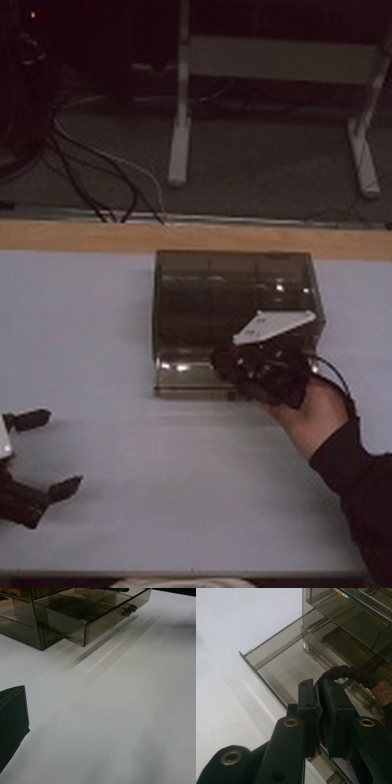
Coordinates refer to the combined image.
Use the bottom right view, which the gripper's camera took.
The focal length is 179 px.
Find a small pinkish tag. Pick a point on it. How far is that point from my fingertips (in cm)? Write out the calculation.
Where the fingertips would meet: at (314, 695), depth ≈ 11.2 cm
Small pinkish tag: at (385, 693), depth ≈ 9.3 cm
Ahead = object depth - fingertip depth = 9.3 - 11.2 = -1.9 cm
Right of the fingertips ≈ 3.5 cm
Down from the fingertips ≈ -0.2 cm
Straight-line distance = √(ahead² + right² + down²) = √((-1.9)² + 3.5² + (-0.2)²) = 4.0 cm
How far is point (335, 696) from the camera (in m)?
0.082
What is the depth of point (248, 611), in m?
0.269
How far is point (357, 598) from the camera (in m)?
0.123
